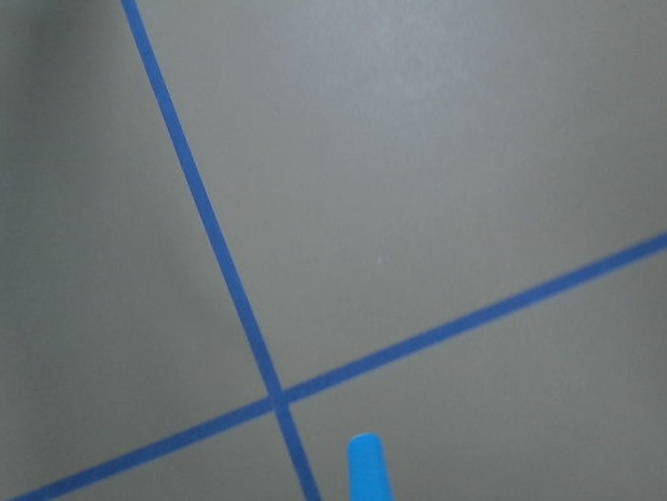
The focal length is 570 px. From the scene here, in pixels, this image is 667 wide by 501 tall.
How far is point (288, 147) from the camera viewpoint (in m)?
0.410

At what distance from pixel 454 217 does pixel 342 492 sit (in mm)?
197

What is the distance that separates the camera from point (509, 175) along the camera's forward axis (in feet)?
1.303

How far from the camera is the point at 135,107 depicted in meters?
0.422

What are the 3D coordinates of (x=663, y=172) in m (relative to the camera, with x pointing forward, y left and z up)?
(0.391, -0.224, 0.053)

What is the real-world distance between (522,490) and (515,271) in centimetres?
14.0

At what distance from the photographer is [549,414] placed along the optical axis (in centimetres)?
36.9

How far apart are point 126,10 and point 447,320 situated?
32.9 centimetres

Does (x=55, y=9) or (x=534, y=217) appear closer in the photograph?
(x=534, y=217)

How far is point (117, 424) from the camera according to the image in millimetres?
384

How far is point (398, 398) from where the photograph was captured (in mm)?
376

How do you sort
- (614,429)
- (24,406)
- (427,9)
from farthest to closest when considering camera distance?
1. (427,9)
2. (24,406)
3. (614,429)

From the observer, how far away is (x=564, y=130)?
40.0cm

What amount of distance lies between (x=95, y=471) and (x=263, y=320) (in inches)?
5.90

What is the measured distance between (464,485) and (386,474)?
200 millimetres

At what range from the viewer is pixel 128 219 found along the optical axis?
0.408 m

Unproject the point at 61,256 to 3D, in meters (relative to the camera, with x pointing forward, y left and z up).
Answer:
(0.407, 0.193, -0.004)

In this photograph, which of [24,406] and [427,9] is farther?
[427,9]

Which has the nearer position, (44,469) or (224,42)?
(44,469)

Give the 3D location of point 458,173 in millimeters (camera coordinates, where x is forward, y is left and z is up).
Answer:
(400, -87, 53)

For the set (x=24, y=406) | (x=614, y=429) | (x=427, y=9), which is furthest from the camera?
(x=427, y=9)

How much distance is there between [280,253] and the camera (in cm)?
39.7

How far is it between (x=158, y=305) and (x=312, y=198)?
13.0 cm
